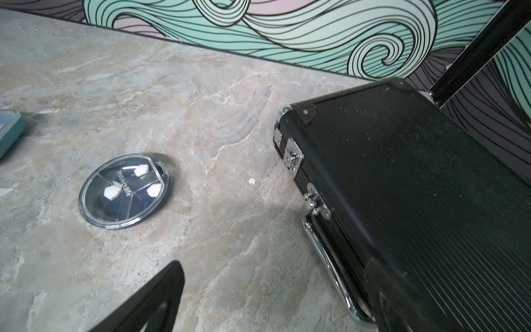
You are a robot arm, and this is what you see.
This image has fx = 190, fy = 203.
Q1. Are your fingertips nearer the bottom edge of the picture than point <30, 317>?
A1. no

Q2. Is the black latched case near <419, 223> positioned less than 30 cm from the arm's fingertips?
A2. yes

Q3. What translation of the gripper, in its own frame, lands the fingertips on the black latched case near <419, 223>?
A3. right by 12.6 cm / down by 2.3 cm / forward by 5.8 cm

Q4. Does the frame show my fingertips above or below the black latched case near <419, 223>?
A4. below

